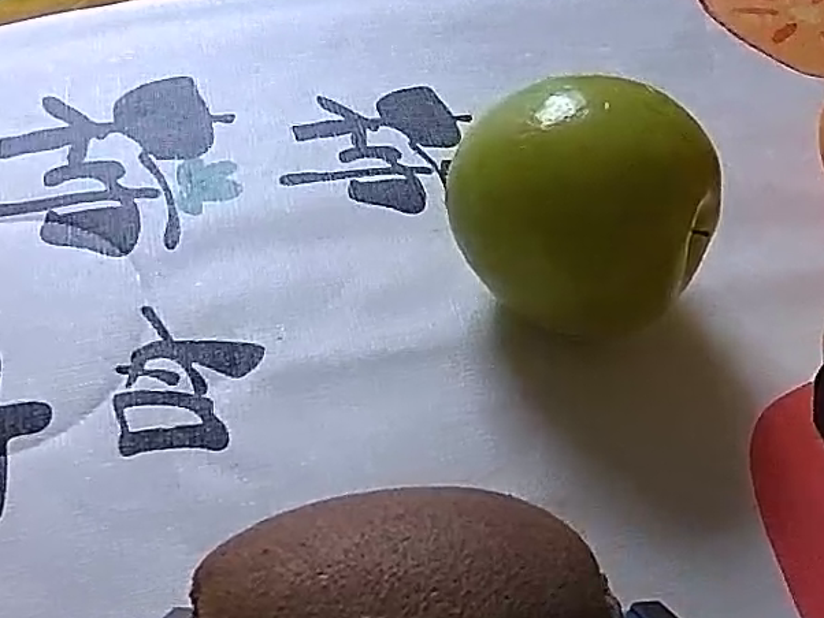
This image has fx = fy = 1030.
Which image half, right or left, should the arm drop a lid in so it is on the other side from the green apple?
left
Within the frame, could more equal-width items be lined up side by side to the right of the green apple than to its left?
no
